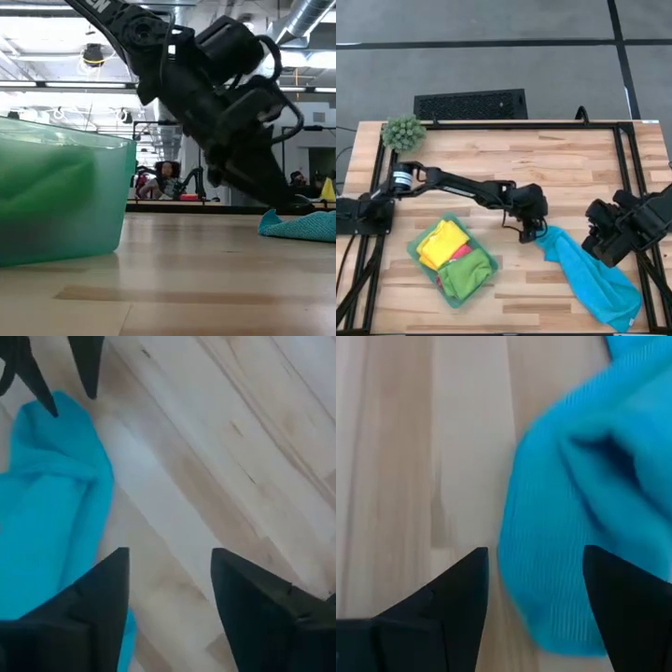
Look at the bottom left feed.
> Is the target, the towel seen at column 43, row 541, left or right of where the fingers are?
From what I can see, left.
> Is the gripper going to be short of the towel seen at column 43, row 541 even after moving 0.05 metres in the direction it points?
Yes
